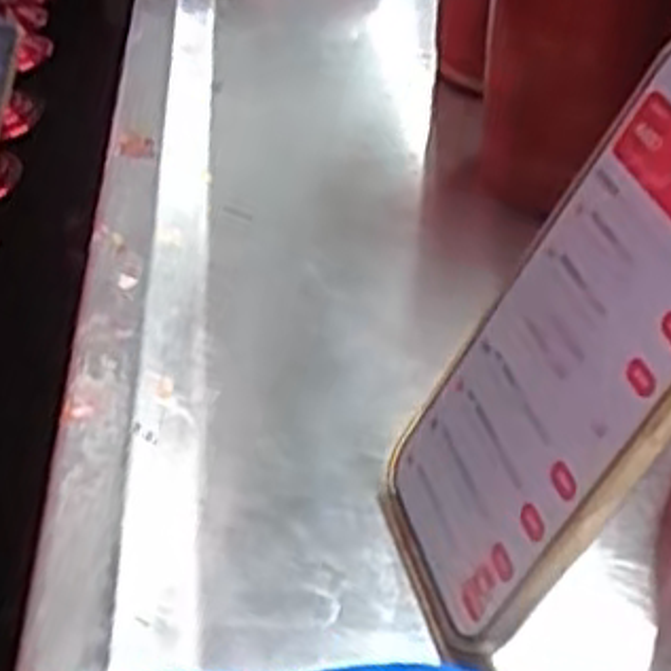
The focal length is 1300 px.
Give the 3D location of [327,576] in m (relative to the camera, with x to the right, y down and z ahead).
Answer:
(-0.003, 0.067, 0.369)

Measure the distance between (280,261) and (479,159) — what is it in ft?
0.363

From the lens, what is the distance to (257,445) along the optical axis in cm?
41.5

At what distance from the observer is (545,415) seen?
1.104 feet

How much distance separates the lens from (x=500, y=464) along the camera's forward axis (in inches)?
13.78

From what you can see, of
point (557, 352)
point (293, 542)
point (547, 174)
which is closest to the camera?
point (557, 352)

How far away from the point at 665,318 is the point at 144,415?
0.583 feet

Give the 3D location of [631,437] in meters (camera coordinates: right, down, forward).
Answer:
(0.070, 0.024, 0.311)

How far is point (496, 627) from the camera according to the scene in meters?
0.339

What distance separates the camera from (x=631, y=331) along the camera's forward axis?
0.318 meters

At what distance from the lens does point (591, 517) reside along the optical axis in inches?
12.53

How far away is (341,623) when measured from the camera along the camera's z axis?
14.15 inches

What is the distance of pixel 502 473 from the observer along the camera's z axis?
348 millimetres

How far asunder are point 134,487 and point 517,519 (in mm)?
118

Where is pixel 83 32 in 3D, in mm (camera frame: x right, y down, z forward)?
(-293, -352, 1489)

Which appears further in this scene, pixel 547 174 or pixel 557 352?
pixel 547 174

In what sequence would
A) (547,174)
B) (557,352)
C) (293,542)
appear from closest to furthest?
(557,352), (293,542), (547,174)

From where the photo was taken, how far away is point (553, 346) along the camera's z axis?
0.341m

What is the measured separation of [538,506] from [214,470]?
11.3 centimetres

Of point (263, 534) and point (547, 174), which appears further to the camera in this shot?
point (547, 174)

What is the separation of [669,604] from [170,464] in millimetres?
152

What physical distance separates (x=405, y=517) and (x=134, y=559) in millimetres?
79
